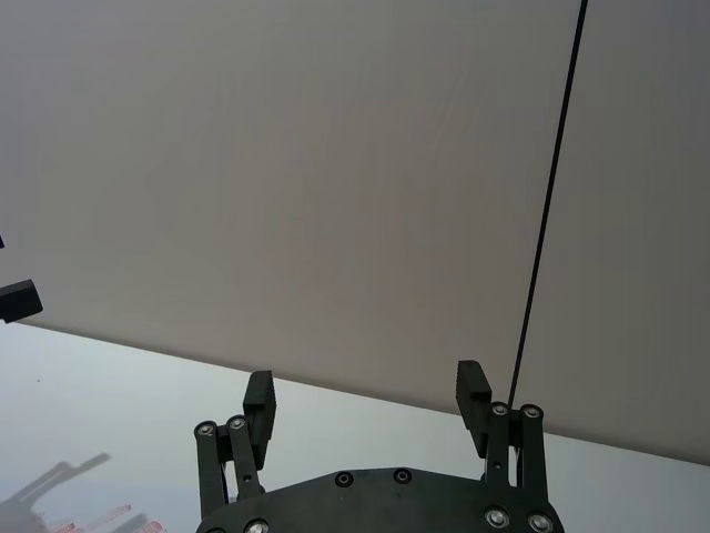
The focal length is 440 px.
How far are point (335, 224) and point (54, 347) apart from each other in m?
0.35

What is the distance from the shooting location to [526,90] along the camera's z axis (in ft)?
1.25

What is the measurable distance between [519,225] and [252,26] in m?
0.32

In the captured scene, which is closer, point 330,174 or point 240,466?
point 240,466

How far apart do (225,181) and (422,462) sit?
346 millimetres

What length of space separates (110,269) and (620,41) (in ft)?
1.94

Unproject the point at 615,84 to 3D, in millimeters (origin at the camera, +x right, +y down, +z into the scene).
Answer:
(217, -153, 363)

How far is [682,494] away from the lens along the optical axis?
1.254 ft

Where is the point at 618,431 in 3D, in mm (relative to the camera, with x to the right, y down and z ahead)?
(270, 171, 446)

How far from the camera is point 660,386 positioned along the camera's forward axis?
16.69 inches

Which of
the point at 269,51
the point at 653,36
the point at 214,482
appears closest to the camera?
the point at 214,482

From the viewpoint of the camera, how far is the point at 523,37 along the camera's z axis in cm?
36.9

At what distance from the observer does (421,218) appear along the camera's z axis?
0.43 meters

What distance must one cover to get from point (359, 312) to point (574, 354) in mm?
222

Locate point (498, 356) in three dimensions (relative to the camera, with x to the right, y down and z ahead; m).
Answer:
(0.148, 0.094, 0.455)

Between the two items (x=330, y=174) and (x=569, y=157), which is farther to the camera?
(x=330, y=174)

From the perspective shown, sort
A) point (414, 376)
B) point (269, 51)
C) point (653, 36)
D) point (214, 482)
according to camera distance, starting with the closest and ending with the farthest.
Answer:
point (214, 482) → point (653, 36) → point (269, 51) → point (414, 376)

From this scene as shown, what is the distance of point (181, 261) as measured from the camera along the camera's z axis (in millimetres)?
516

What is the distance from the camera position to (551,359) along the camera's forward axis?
0.44m

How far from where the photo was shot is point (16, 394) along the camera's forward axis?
42.8 cm

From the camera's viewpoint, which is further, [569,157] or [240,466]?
[569,157]

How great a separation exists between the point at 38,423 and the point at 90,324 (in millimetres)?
191

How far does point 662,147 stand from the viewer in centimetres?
36.8
